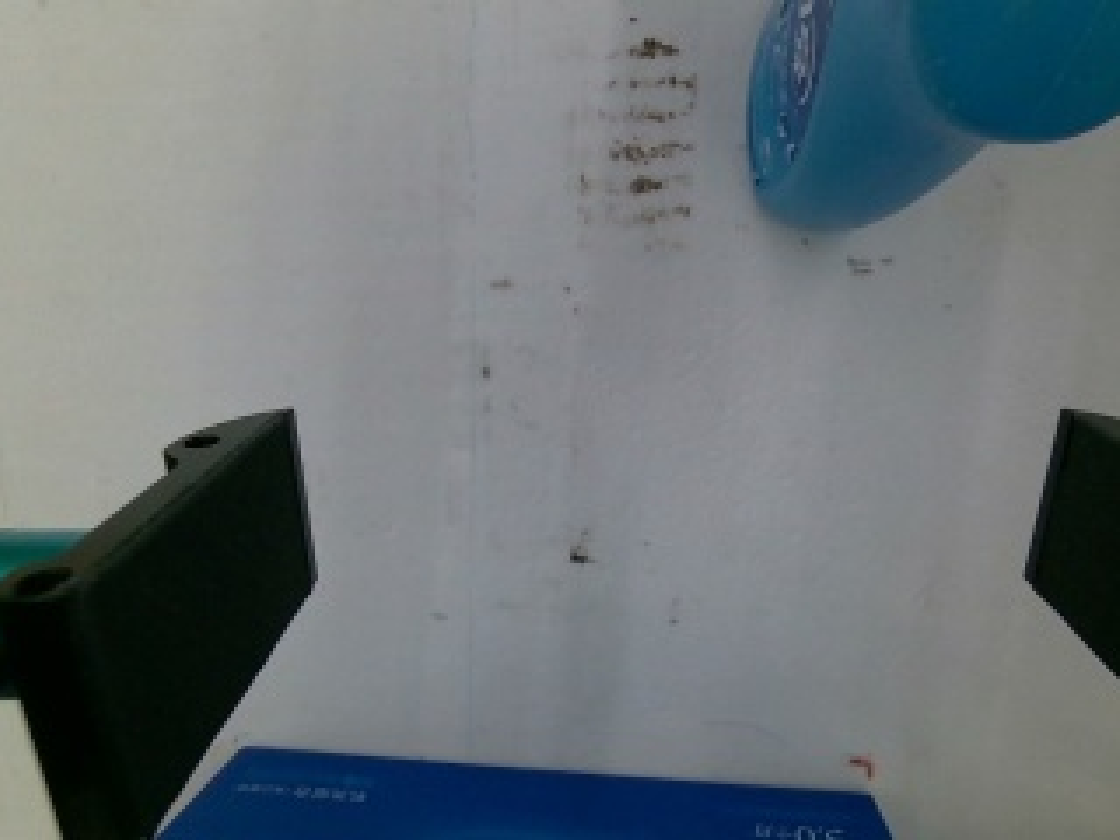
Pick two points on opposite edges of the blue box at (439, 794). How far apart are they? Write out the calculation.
True span ≈ 23.9 cm
Edge pixels: (201, 794), (855, 794)
Span in the image = 855 - 201 = 654 px
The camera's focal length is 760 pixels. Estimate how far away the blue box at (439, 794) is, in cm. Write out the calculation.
Depth = focal length · true span / span in the image = 760 · 23.9 / 654 = 27.8 cm
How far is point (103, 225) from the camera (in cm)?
27.2
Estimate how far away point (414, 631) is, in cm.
28.8
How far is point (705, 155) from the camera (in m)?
0.263
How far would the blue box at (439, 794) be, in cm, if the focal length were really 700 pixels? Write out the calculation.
Depth = focal length · true span / span in the image = 700 · 23.9 / 654 = 25.6 cm
